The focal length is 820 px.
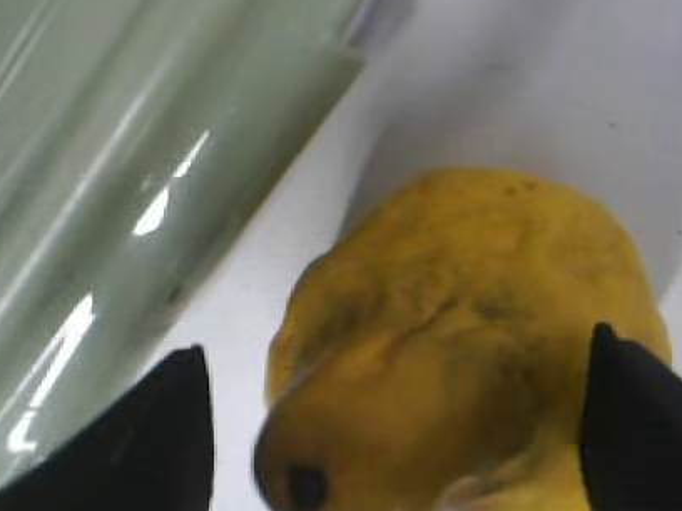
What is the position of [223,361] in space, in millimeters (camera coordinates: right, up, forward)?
(-28, -25, 198)

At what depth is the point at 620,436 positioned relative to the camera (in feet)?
0.338

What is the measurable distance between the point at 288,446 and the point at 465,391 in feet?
0.083

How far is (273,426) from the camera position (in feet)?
0.349

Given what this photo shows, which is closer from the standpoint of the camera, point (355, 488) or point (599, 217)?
point (355, 488)

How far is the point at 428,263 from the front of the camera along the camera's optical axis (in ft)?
0.424

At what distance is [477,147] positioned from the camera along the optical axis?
0.178 meters

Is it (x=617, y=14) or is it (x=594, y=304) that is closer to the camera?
(x=594, y=304)

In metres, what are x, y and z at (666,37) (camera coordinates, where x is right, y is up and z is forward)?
(0.068, 0.046, 0.166)

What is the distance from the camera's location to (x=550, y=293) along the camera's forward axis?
125 millimetres

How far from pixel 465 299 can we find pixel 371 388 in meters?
0.024

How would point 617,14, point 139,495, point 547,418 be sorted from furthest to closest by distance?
point 617,14 > point 547,418 > point 139,495

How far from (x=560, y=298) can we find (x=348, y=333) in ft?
0.109

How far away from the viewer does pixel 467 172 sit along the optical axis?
5.76 inches

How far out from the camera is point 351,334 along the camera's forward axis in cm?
12.1

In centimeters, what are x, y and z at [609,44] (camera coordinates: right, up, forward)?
(5.7, 4.5, 16.8)

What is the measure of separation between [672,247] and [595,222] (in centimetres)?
4.7

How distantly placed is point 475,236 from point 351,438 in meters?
0.044

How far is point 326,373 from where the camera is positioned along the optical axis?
0.363 ft

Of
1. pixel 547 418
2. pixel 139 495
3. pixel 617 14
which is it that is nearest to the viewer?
pixel 139 495

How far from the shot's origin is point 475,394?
0.113m

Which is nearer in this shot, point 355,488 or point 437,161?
point 355,488

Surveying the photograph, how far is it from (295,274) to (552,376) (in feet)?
0.271
